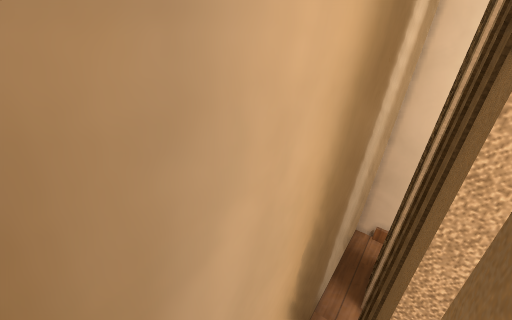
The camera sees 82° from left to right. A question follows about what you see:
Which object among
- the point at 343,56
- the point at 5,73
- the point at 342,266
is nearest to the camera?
the point at 5,73

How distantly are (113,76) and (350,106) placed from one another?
614mm

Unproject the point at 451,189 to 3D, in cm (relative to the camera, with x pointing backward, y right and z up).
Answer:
(-53.9, 35.9, -5.4)

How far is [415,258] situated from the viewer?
62.1 cm

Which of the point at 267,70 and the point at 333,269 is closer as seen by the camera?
the point at 267,70

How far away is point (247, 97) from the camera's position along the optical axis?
0.285 meters

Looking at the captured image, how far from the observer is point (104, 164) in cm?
17.4

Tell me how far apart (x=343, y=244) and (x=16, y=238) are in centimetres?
207.1

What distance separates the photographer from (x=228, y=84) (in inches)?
9.90

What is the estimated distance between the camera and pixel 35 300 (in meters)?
0.167

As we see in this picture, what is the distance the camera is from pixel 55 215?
6.26 inches

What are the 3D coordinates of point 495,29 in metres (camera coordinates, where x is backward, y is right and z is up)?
(-0.812, 0.661, 0.360)

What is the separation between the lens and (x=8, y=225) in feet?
0.461

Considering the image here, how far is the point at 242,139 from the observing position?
30.5 centimetres

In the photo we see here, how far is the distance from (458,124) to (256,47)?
725mm

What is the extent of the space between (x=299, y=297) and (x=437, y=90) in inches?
65.94

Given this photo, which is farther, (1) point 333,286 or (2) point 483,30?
(1) point 333,286

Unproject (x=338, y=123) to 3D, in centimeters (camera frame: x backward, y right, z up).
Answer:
(-64.6, 18.1, 8.0)

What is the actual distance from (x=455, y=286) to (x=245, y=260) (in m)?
0.395

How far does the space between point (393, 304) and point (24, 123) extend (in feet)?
2.475

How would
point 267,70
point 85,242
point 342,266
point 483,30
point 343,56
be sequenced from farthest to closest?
point 342,266 → point 483,30 → point 343,56 → point 267,70 → point 85,242

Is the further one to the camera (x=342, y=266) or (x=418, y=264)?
(x=342, y=266)

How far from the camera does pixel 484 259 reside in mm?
266
